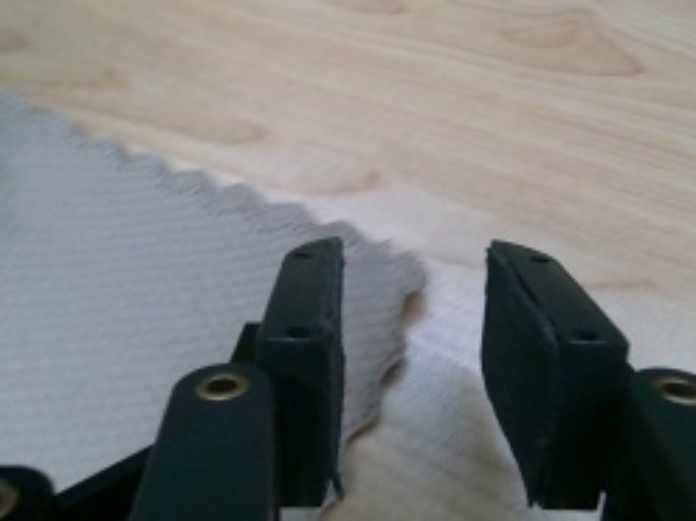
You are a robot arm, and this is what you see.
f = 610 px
1. Depth check: is the cloth at column 52, row 285 in front of the point at column 322, row 373 from the camera's point of view?
Nope.
2. Need the camera-distance difference: the point at column 153, row 128 minus the point at column 57, row 435.
1.6 inches.
3. From this vantage point, how far off is the point at column 286, row 215?
5.7 inches.
4. What's the distance to the point at column 418, row 474 from the camera position?
4.5 inches.
5. Distance between the point at column 418, row 474 and the cloth at column 52, row 285 please
3.6 inches.
